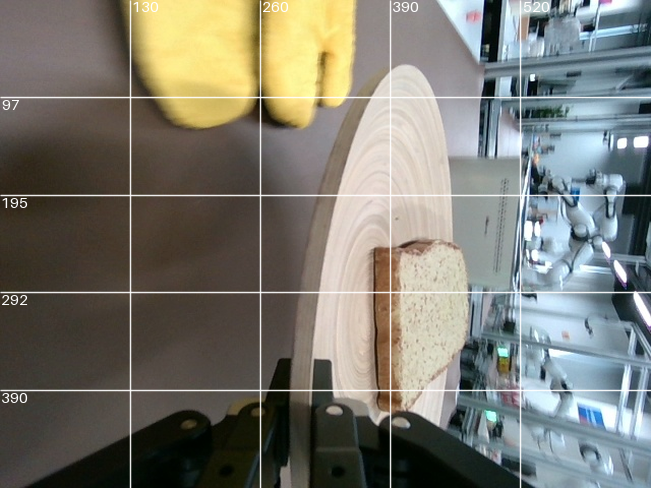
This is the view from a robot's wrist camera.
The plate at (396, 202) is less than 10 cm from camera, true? nope
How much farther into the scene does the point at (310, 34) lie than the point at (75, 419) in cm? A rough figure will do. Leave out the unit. 10
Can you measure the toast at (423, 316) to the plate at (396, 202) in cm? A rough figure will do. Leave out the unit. 8
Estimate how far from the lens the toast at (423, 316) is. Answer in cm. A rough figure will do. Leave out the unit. 28
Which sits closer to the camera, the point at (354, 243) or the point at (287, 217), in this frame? point at (354, 243)
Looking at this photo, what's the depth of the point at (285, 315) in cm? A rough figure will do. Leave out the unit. 36
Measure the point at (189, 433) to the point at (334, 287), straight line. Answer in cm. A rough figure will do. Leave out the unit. 11
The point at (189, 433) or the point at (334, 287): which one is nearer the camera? point at (189, 433)
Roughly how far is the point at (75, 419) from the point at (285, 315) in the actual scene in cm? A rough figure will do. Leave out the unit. 19
